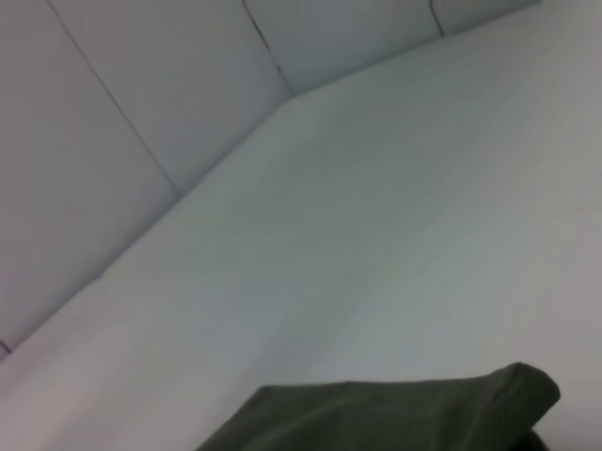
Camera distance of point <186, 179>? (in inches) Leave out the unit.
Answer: 41.9
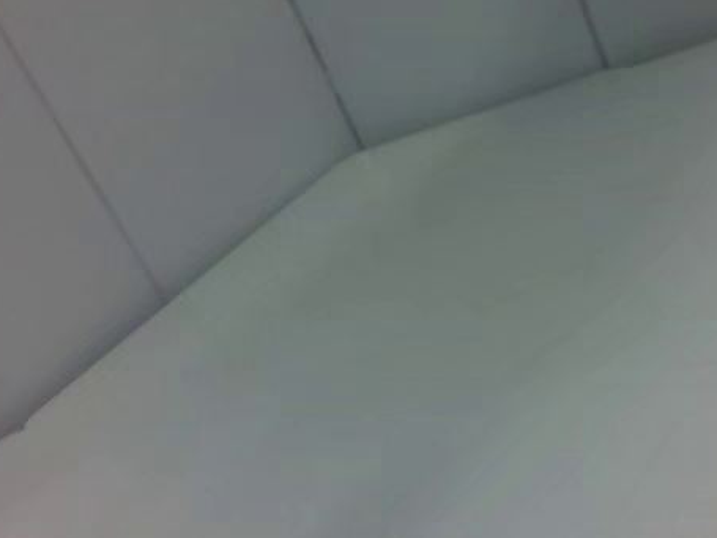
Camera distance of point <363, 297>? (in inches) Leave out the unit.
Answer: 30.5
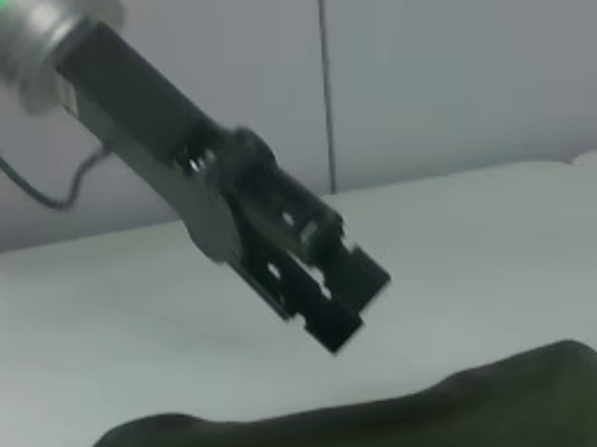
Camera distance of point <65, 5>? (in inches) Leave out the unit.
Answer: 20.0
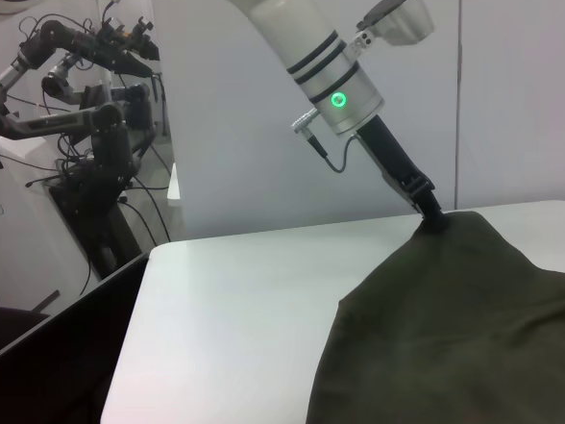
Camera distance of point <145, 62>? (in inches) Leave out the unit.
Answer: 67.7
